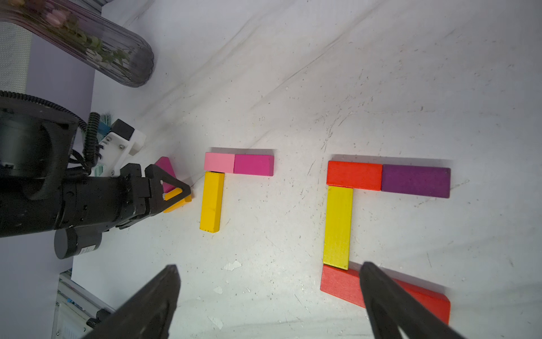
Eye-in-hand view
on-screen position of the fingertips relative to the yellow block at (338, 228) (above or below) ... below
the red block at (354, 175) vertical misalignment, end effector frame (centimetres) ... 2 down
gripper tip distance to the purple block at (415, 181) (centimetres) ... 19
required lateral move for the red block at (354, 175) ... right
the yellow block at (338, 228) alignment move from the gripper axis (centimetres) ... 8 to the right and 8 down
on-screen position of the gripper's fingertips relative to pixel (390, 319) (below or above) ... above
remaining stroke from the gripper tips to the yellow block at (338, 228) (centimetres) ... 11
